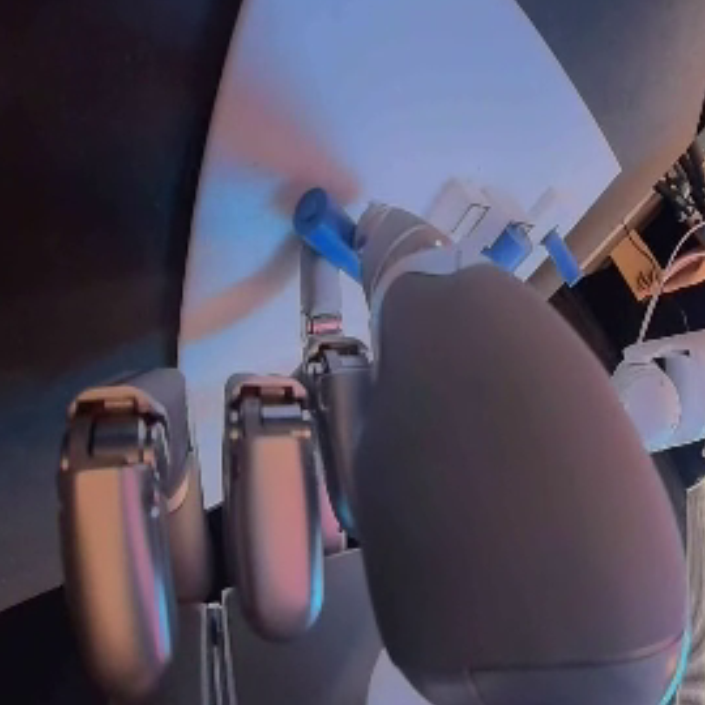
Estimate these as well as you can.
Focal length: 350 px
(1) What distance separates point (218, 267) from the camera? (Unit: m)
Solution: approximately 0.113 m
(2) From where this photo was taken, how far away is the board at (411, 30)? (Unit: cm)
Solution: approximately 8.3 cm
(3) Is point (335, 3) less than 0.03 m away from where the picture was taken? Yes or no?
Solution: no
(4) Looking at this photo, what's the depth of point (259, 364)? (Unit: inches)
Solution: approximately 7.0 in
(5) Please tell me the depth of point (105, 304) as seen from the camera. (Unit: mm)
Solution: approximately 102 mm
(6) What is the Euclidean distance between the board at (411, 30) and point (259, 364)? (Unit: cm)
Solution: approximately 13.7 cm
